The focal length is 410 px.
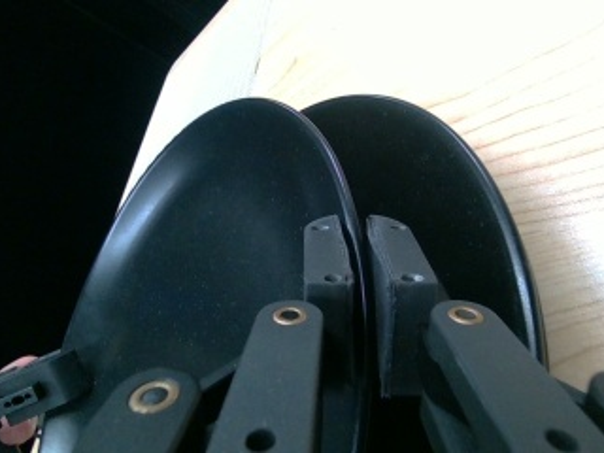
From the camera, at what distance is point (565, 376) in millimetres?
102

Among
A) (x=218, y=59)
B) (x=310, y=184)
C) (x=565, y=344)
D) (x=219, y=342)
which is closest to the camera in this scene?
(x=565, y=344)

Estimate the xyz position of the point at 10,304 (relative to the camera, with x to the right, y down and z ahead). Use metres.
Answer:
(-0.638, 0.172, 0.923)

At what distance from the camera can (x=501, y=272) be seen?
0.098 metres

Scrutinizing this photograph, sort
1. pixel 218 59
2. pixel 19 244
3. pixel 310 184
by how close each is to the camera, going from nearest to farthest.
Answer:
1. pixel 310 184
2. pixel 218 59
3. pixel 19 244

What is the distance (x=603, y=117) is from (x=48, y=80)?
3.651 feet

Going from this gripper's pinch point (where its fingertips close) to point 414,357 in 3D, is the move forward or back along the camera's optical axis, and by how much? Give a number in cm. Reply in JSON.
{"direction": "back", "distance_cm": 3.5}

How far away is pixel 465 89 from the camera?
6.50 inches

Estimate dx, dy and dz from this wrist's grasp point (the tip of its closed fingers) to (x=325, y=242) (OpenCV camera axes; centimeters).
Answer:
(-0.8, -0.3, -1.9)

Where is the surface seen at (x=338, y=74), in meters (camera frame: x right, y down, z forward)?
(0.023, -0.092, 0.248)

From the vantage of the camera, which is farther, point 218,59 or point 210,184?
point 218,59

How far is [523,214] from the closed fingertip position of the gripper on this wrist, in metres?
0.060

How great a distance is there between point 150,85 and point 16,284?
57.1 cm

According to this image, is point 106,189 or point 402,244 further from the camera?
point 106,189

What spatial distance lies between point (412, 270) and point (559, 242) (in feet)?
0.216

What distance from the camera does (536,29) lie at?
0.486ft

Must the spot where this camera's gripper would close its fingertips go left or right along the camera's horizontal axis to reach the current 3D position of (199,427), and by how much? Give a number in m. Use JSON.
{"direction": "left", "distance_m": 0.028}

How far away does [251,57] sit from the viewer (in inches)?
15.14

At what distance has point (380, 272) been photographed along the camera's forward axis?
84 mm

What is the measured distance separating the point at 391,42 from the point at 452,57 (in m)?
0.051

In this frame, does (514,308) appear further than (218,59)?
No

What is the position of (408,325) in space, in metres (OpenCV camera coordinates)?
(0.020, 0.018, 0.076)

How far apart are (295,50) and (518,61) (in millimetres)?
199

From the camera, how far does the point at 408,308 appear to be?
75 millimetres

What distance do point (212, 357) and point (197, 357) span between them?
0.011m

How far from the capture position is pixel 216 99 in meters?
0.420

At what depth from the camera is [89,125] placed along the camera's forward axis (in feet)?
3.295
